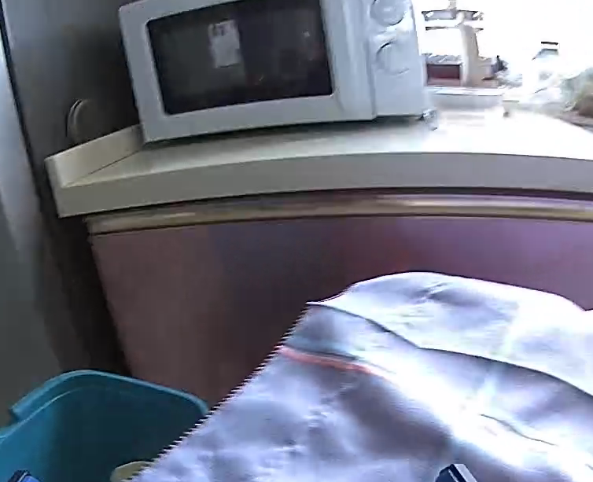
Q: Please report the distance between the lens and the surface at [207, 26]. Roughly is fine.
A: ~69 centimeters
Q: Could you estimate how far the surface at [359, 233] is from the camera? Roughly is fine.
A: ~56 centimeters
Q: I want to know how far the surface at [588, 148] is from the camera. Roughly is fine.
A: ~55 centimeters
